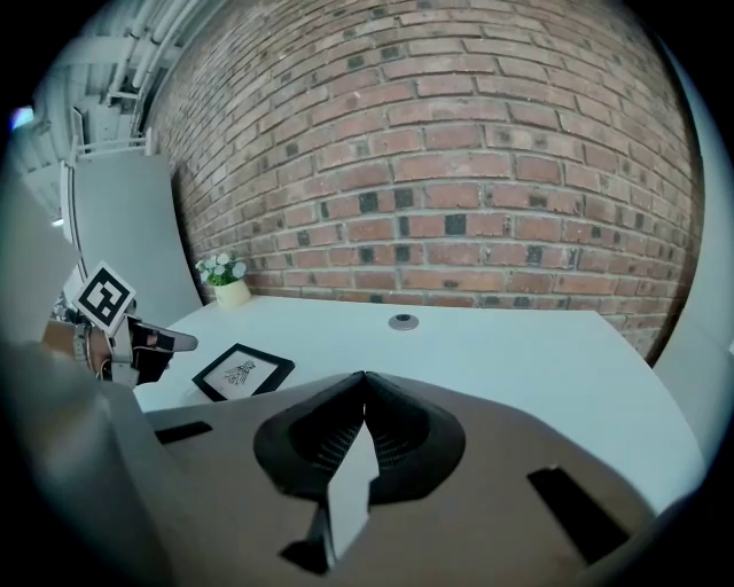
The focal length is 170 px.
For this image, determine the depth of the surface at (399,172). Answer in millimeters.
303 mm
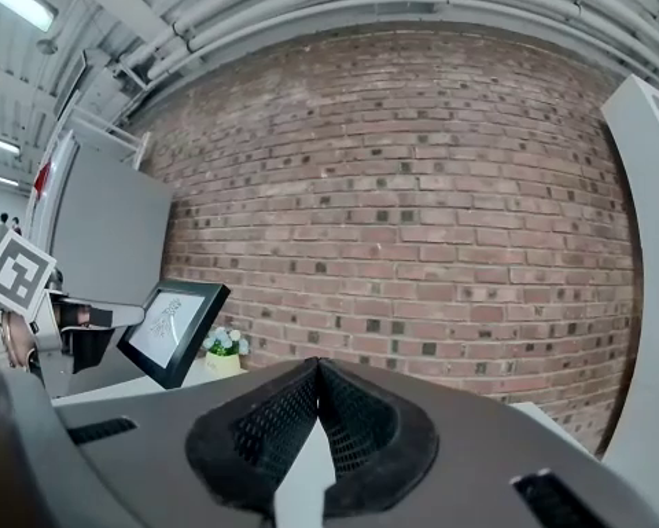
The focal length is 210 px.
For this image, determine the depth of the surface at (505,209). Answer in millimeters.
545 mm
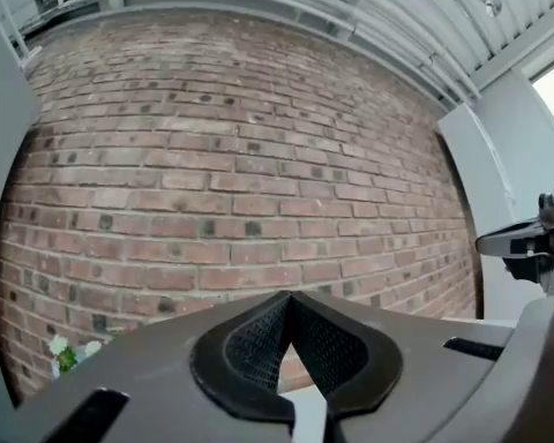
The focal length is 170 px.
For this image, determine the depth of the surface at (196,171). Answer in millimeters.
410 mm
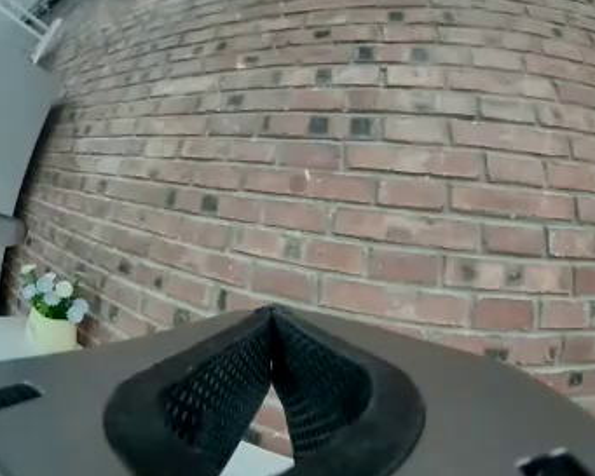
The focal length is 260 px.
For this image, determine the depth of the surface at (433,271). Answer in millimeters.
395 mm
